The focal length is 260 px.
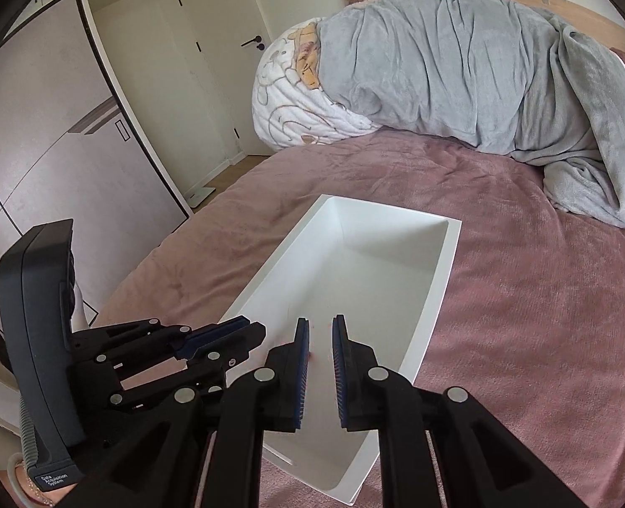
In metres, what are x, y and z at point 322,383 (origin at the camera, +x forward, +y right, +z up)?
(0.263, 0.011, -0.145)

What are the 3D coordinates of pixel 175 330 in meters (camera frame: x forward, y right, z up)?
(0.147, -0.090, -0.049)

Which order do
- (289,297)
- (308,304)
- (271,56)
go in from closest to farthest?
(289,297), (308,304), (271,56)

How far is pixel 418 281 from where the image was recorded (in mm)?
322

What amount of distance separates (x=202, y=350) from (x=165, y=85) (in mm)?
2263

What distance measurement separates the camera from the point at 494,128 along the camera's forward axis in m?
0.408

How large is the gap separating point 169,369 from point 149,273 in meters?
0.216

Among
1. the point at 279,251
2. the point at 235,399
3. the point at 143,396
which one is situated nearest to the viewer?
the point at 235,399

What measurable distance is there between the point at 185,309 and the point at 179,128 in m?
2.003

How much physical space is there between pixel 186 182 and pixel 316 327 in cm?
214.9

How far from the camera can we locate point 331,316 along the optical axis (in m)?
0.325

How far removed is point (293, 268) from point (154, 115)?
2060 mm

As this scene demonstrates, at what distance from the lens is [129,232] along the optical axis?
1.283 m

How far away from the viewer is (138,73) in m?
1.251

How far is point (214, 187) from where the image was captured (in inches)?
81.04

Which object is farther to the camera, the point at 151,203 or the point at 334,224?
the point at 151,203

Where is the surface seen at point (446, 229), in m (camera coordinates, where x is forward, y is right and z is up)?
(0.266, 0.153, 0.028)

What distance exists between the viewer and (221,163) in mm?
2228

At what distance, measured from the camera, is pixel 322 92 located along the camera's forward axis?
523 mm

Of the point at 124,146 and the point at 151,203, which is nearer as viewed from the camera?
the point at 124,146

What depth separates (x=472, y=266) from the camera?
300 millimetres

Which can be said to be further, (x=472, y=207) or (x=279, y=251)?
(x=472, y=207)

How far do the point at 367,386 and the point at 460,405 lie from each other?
30 millimetres
